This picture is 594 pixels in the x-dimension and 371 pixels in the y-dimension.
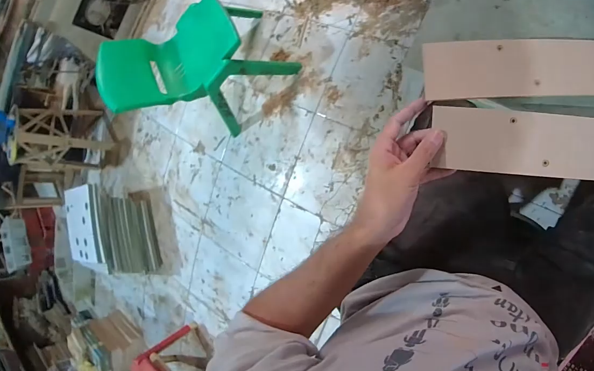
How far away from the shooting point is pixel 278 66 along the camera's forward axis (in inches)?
41.94

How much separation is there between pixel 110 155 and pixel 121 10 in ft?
2.66

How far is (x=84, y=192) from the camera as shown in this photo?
1.17 meters

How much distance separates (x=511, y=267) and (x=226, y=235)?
41.08 inches

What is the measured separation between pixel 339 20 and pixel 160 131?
944mm

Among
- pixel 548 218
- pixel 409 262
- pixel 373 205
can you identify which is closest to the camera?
pixel 373 205

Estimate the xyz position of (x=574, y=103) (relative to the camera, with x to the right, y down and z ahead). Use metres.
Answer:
(0.291, -0.085, 0.253)

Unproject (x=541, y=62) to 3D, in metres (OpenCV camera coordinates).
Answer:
(0.254, -0.130, 0.262)

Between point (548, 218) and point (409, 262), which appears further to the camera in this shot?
point (548, 218)

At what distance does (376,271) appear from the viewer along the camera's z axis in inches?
17.81

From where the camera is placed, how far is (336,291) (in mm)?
354

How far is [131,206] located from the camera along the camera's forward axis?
4.498ft

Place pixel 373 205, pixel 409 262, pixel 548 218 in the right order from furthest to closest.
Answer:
pixel 548 218, pixel 409 262, pixel 373 205

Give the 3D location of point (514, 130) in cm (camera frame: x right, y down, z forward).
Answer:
(21.6, -5.3, 27.7)

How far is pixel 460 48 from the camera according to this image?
302mm

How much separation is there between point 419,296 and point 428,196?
0.16 metres

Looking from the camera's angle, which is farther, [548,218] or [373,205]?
[548,218]

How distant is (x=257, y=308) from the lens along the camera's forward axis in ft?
1.22

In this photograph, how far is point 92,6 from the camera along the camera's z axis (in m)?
1.18

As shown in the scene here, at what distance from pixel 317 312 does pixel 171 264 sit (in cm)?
124.0

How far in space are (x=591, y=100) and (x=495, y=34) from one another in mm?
135

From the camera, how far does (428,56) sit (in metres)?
0.32
